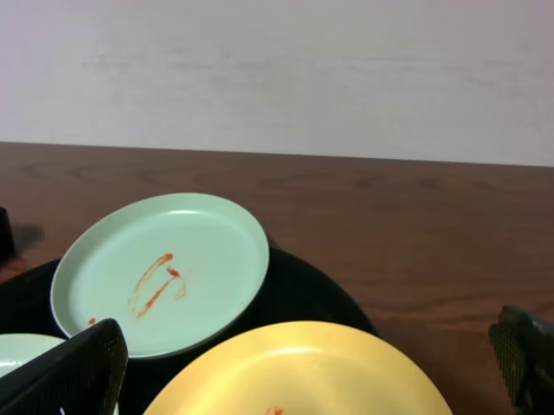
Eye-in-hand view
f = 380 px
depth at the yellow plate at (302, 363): 25.8 cm
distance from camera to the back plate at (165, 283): 33.6 cm
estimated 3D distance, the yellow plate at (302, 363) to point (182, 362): 8.9 cm
